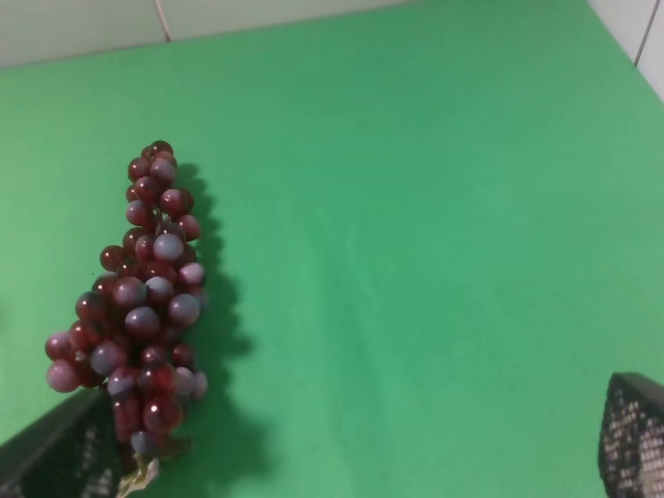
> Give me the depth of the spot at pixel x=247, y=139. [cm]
Roughly 53.0 centimetres.
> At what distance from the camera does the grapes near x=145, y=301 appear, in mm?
Somewhere near 372 millimetres.
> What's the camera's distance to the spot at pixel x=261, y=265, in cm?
About 44.4 centimetres from the camera.
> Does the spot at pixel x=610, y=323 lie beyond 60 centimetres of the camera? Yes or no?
No.
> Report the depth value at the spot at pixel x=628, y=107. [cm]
Roughly 51.8 centimetres.
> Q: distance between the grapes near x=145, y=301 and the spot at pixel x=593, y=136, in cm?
That's roughly 36.0 centimetres.
